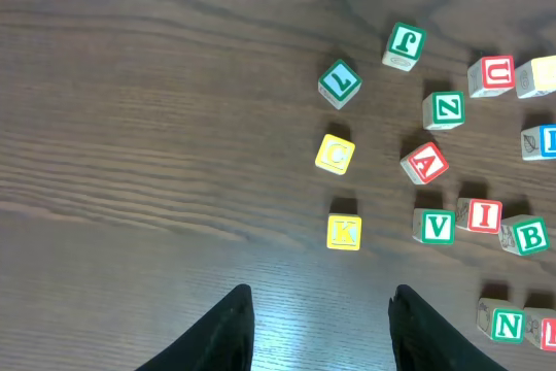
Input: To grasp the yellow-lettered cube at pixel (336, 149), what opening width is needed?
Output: Roughly 1.1 in
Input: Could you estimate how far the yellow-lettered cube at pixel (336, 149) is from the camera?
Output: Roughly 12.1 in
